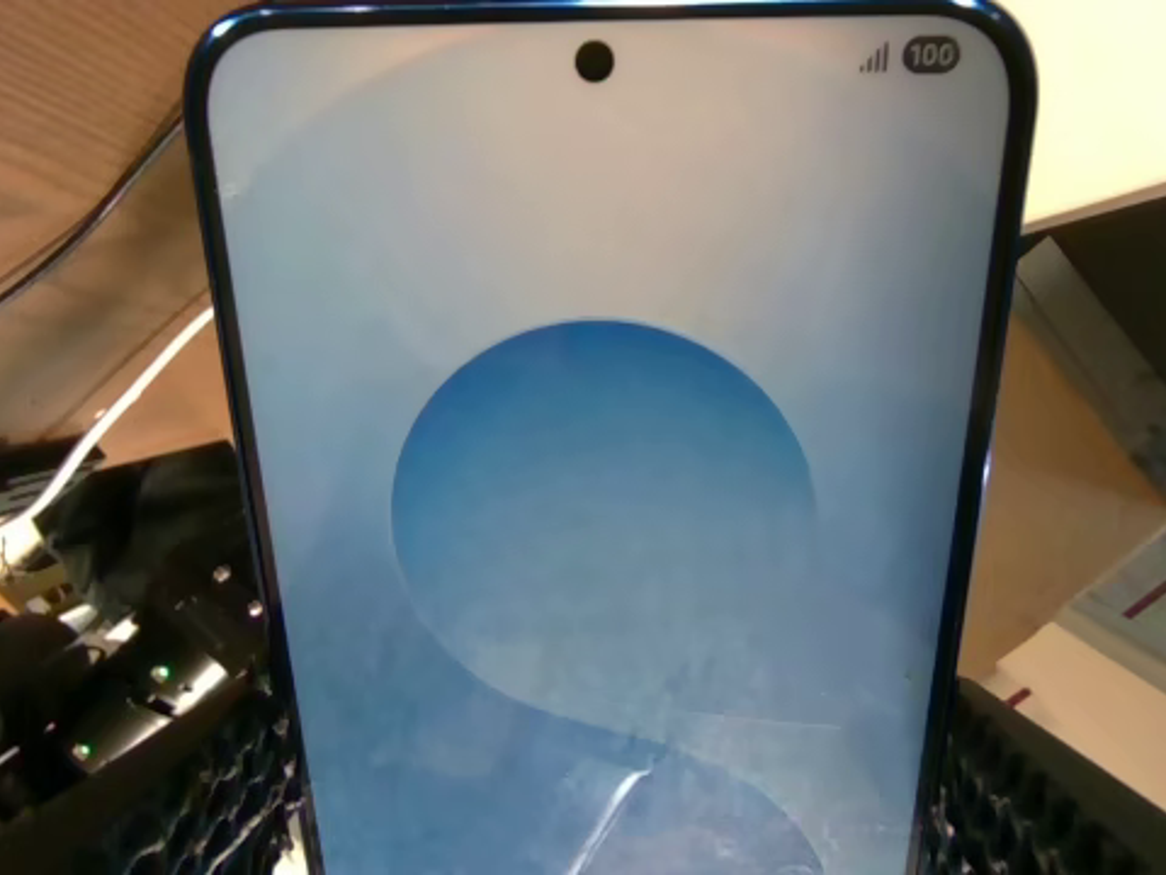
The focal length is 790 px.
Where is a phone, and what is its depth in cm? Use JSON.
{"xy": [610, 234], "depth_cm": 7.2}
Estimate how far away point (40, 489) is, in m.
0.54
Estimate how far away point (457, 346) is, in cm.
7.5
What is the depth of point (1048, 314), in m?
0.90
